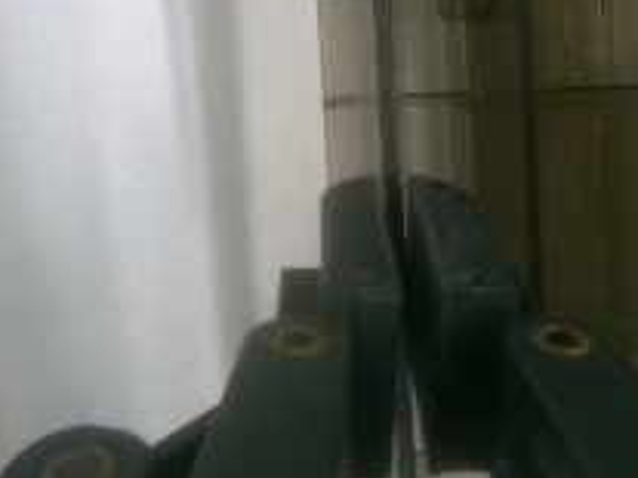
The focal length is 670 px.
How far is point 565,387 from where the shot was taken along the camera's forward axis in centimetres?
6.4

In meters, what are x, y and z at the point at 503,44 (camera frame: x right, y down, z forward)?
(0.046, -0.048, 0.163)

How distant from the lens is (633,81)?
0.174 metres

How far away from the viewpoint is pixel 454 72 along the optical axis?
0.532 feet

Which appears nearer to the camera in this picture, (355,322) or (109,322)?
(355,322)

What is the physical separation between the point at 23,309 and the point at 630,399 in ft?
0.434

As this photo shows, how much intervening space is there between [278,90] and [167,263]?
50 millimetres

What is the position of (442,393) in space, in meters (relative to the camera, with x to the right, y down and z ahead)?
(0.014, 0.017, 0.077)

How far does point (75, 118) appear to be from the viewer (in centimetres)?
15.1

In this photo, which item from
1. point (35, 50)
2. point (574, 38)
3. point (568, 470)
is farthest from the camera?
point (574, 38)

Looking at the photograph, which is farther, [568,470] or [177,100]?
[177,100]

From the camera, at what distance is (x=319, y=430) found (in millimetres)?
59

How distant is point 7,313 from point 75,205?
0.028m

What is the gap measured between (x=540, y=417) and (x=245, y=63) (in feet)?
0.394

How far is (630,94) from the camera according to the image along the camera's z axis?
17.4 centimetres

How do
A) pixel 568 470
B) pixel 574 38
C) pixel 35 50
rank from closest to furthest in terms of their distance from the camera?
1. pixel 568 470
2. pixel 35 50
3. pixel 574 38

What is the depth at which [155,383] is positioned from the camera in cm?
16.6

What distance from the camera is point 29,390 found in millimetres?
157

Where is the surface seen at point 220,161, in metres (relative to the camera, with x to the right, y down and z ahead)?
(-0.024, -0.019, 0.162)

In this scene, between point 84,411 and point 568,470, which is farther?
point 84,411

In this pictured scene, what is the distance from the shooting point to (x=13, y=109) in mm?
147

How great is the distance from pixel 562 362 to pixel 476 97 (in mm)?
109

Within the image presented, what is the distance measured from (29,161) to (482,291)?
11.4 cm
